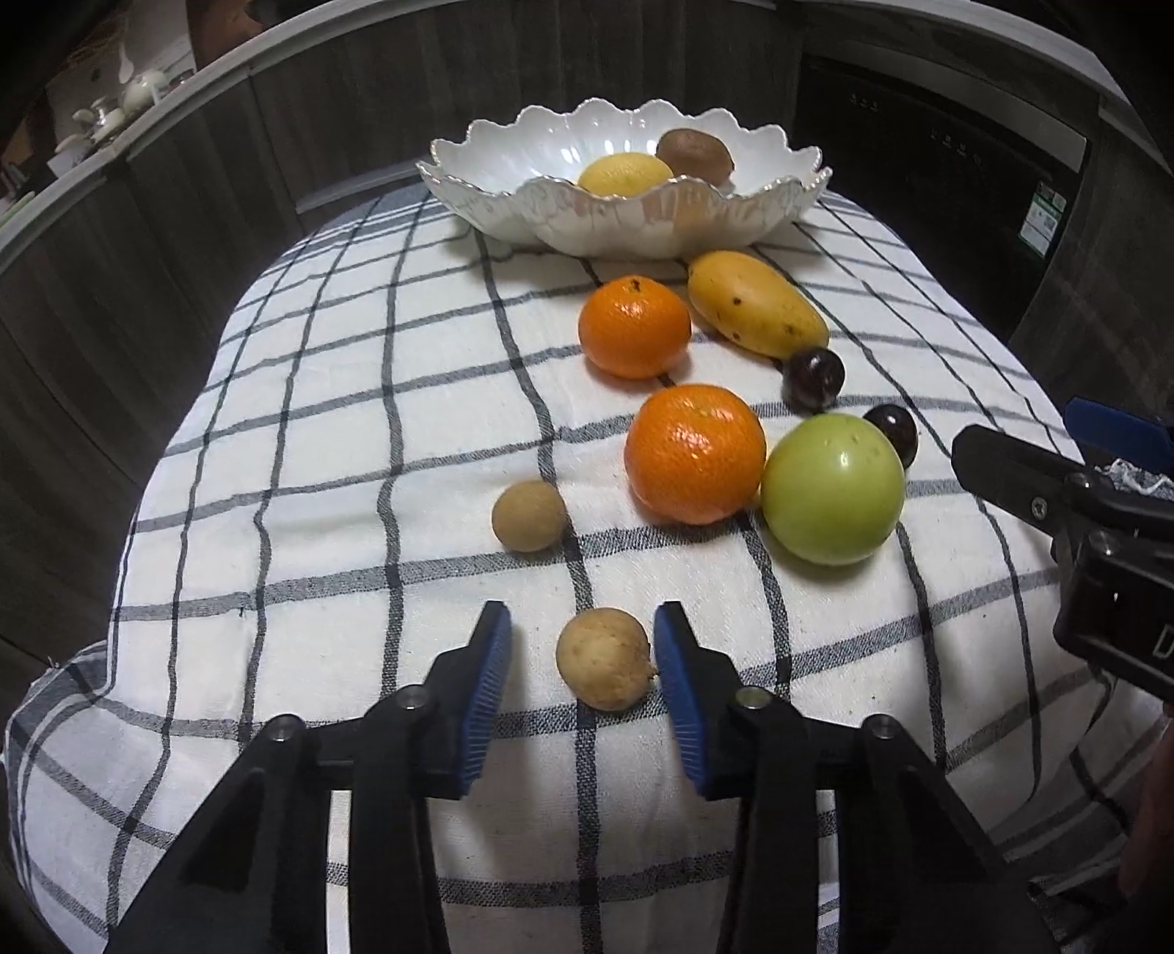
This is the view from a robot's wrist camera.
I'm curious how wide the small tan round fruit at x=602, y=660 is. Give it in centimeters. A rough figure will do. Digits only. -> 2
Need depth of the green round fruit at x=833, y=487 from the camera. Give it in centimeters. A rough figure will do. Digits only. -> 11
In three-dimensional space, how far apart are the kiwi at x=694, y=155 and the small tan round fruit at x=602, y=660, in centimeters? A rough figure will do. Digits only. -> 34
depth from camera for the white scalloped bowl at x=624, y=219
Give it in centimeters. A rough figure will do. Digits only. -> 19
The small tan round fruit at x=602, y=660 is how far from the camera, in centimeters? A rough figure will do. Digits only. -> 10
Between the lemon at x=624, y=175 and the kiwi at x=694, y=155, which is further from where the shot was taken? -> kiwi
